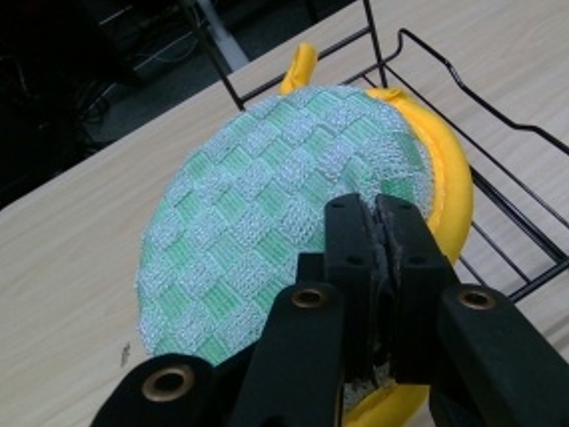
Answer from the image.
Work out how far the spot at column 142, row 392 is from the camera's viewpoint. Round it. Don't use digits.
Answer: Six centimetres
What's the camera depth reading for the round pot holder @ column 278, row 220? Round it. Don't use digits.
Answer: Twelve centimetres
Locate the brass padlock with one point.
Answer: Brass padlock not visible
If you measured straight from the spot at column 400, row 248 to the spot at column 536, row 172 with a ruler, what would you get? Round it. Don't use digits.
Answer: Twenty-two centimetres
